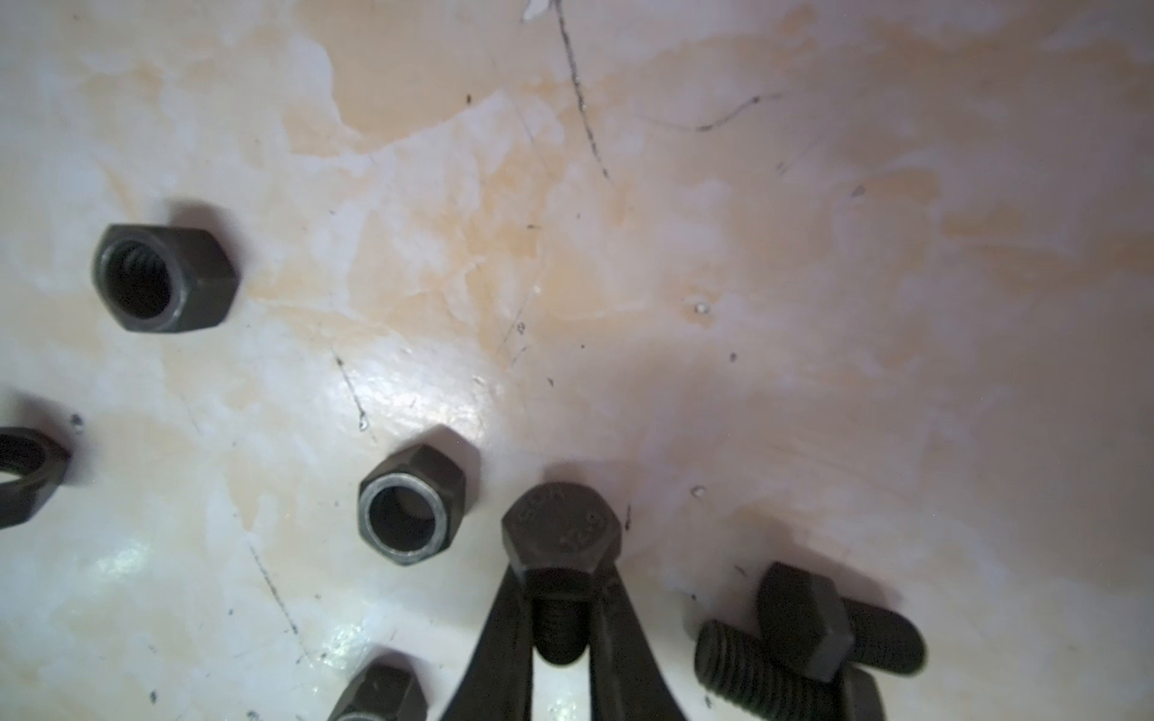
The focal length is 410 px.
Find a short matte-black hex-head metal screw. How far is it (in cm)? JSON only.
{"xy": [823, 629], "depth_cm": 7.9}
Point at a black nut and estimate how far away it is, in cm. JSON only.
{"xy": [166, 281], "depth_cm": 8.9}
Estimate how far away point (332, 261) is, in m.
0.090
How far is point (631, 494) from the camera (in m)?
0.095
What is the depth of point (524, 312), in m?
0.089
